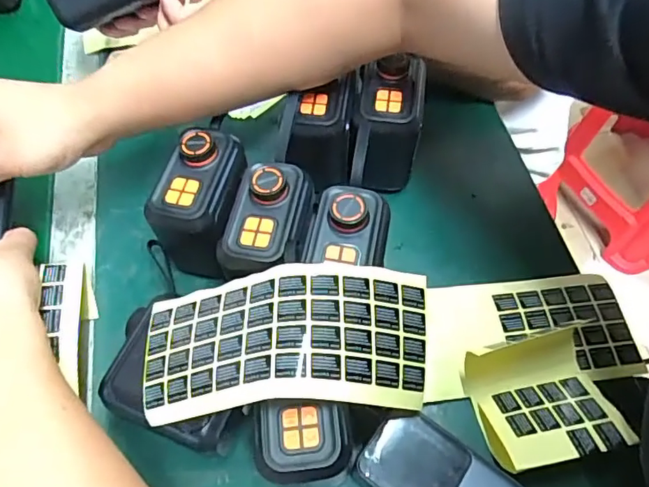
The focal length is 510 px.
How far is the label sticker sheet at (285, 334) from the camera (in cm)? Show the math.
Endpoints: (145, 350), (426, 332)
True span ≈ 17.4 cm
Span in pixels = √((426 - 145)² + (350 - 332)²) = 282 px
Depth = focal length · true span / span in pixels = 510 · 17.4 / 282 = 31.5 cm
